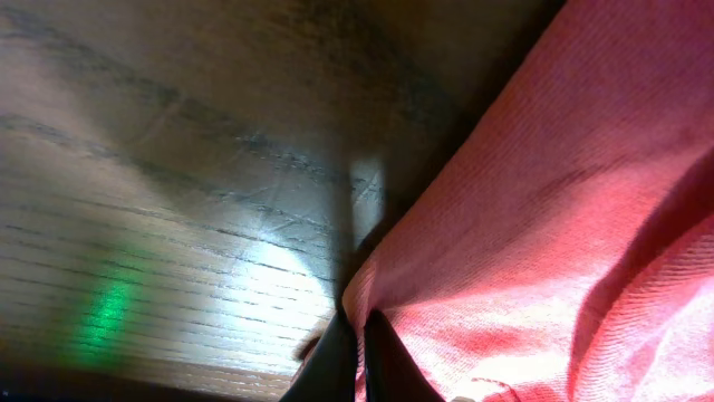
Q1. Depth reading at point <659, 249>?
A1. Somewhere near 8.0 cm.

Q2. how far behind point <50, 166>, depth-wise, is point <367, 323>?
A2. My estimate is 2.8 cm.

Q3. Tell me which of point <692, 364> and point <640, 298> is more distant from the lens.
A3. Point <692, 364> is the more distant one.

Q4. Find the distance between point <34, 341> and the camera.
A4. The depth is 9.9 cm.

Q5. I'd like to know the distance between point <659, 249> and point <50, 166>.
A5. 12.2 cm or so.

